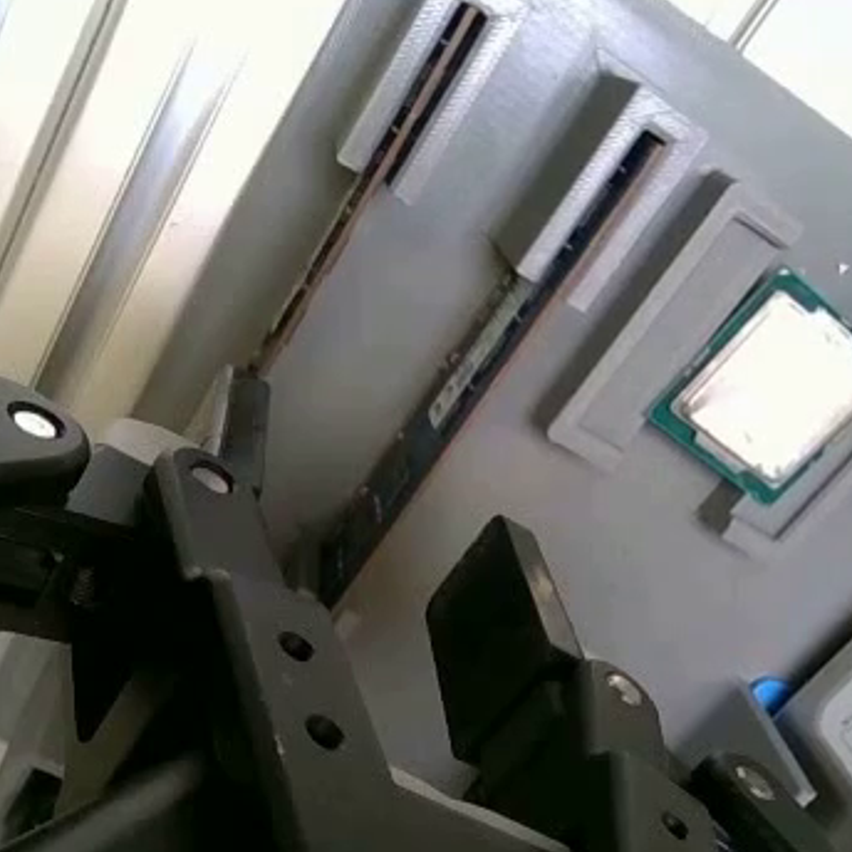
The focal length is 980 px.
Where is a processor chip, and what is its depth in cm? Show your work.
Position in the image: (786, 372)
Opposite edges: (709, 462), (840, 320)
Span in pixels = √((840 − 709)² + (462 − 320)²) = 193 px
Physical span ≈ 3.6 cm
Depth = focal length × physical span / span in pixels = 980 × 3.6 / 193 = 18.3 cm
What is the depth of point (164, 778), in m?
0.078
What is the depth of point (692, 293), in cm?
18.4
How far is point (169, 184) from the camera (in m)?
0.188
